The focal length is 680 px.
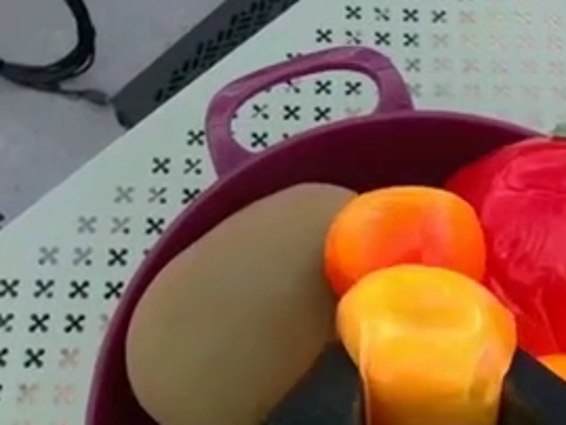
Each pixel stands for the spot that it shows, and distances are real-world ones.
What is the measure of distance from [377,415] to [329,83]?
17.4 cm

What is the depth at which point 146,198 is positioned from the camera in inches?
9.24

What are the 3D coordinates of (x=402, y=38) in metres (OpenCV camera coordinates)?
(0.046, -0.065, 0.256)

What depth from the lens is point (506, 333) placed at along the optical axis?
3.67 inches

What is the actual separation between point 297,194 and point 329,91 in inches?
4.05

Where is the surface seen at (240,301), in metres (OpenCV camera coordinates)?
(-0.008, 0.018, 0.138)

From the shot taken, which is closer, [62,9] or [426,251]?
[426,251]

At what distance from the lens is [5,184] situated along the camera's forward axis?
133.7cm

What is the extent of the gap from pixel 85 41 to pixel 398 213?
1.33 m

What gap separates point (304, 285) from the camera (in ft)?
0.45

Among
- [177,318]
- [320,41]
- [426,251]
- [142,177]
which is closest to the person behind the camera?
[426,251]

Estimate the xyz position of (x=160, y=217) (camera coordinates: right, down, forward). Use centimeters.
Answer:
(-3.9, 0.2, 23.2)

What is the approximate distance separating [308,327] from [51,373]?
0.11m

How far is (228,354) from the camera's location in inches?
5.28

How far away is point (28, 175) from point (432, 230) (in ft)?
4.33

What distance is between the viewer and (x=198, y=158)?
9.44 inches

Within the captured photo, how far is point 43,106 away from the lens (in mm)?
1397

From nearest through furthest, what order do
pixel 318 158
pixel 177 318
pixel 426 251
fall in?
pixel 426 251 → pixel 177 318 → pixel 318 158

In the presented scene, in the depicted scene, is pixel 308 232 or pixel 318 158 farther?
pixel 318 158

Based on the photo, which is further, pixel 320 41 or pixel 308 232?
pixel 320 41

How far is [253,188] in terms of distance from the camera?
165mm

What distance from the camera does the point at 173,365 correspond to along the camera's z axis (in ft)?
0.45

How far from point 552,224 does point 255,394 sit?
0.07m
